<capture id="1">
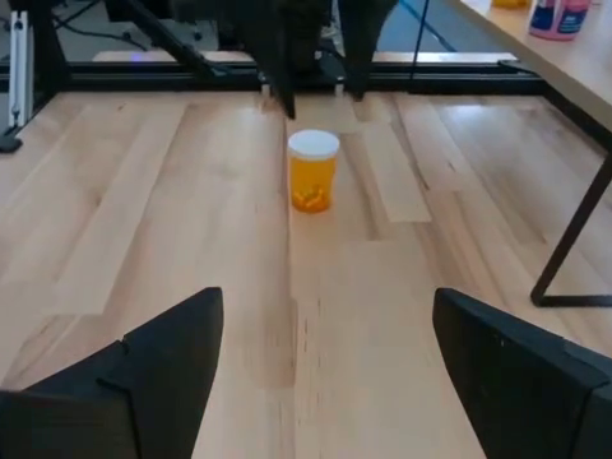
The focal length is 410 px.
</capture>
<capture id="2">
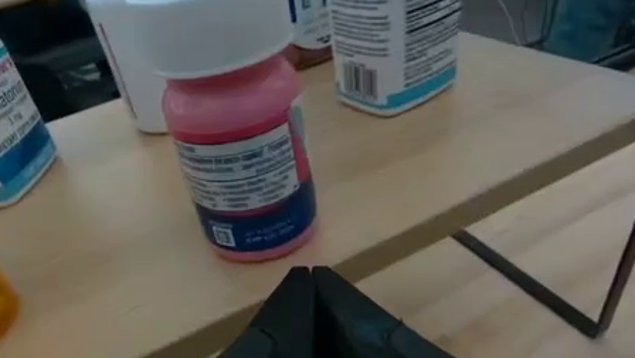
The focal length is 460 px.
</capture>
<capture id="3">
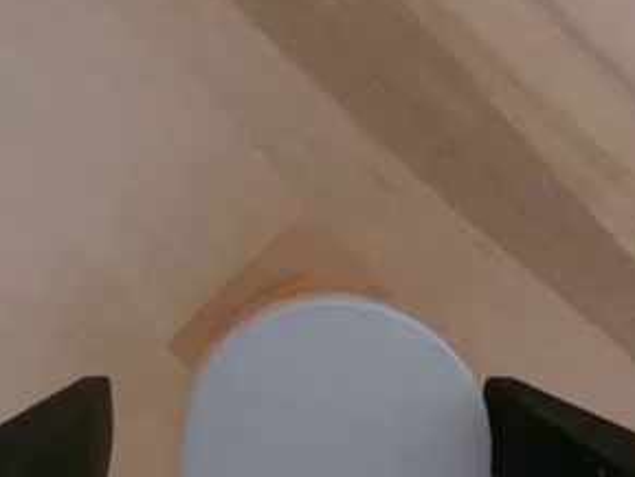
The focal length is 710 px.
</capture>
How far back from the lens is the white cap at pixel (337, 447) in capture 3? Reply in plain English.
Its depth is about 10.2 cm.
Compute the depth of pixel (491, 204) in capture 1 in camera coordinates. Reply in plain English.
Maybe 41.4 cm.
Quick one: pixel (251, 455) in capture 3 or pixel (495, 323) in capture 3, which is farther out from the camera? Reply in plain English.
It's pixel (495, 323) in capture 3.
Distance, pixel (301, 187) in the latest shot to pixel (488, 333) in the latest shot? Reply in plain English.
roughly 5.6 cm
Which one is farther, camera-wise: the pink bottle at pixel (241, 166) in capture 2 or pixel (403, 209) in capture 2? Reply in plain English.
Pixel (403, 209) in capture 2, by depth.
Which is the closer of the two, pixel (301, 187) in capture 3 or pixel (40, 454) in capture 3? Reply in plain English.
Pixel (40, 454) in capture 3.
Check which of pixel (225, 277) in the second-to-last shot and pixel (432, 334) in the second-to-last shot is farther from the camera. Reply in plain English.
Pixel (432, 334) in the second-to-last shot is further away.
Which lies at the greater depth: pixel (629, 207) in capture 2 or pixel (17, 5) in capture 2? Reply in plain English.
The farther one is pixel (17, 5) in capture 2.
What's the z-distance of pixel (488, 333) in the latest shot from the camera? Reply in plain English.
It's roughly 17.2 cm from the lens.
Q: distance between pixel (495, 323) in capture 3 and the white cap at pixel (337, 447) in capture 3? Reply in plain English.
The distance is about 8.1 cm.
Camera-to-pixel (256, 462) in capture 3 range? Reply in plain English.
Close to 10.0 cm.
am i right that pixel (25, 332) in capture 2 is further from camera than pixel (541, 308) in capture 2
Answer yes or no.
no
